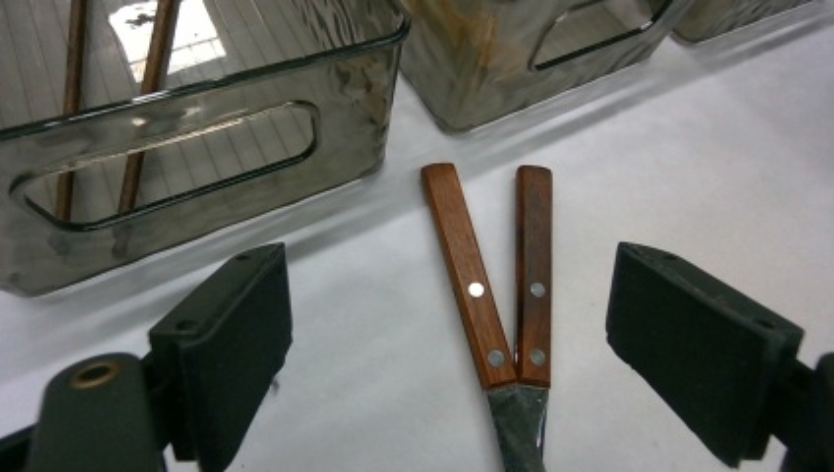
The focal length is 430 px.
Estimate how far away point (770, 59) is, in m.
0.270
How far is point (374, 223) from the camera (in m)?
0.187
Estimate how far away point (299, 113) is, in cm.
20.2
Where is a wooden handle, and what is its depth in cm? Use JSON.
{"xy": [441, 183], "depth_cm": 18.8}
